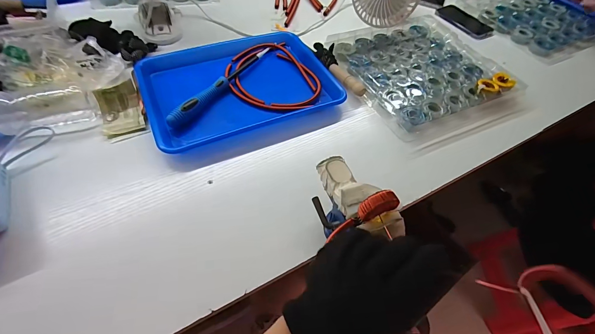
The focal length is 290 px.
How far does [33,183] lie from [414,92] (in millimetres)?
644

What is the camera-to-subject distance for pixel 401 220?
310 millimetres

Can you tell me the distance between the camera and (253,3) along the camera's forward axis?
757 millimetres

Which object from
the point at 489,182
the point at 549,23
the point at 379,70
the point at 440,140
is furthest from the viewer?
the point at 489,182

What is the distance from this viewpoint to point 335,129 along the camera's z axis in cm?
50.2

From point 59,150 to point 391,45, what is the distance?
26.35 inches

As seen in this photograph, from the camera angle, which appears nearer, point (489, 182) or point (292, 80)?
point (292, 80)

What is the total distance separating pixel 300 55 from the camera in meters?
0.615

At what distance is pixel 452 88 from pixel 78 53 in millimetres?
748

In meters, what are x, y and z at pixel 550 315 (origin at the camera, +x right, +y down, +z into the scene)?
(0.872, 0.510, 0.992)

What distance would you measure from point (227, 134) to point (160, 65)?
0.218 meters

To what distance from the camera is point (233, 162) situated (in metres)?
0.455

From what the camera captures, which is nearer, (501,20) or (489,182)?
(501,20)

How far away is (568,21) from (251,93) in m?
0.882

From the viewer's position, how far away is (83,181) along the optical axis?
503mm

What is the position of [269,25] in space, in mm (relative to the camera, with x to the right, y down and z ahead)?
(-68, -345, 701)

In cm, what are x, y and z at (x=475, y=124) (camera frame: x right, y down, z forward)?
(35.2, -8.3, 57.0)

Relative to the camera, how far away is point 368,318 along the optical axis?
0.652m

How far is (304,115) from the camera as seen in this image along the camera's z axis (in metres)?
0.531

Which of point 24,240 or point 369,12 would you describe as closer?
point 24,240

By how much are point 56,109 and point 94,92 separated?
7.7 cm

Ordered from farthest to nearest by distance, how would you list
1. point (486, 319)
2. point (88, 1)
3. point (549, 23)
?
1. point (486, 319)
2. point (549, 23)
3. point (88, 1)

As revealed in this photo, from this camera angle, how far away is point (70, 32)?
1.943 ft
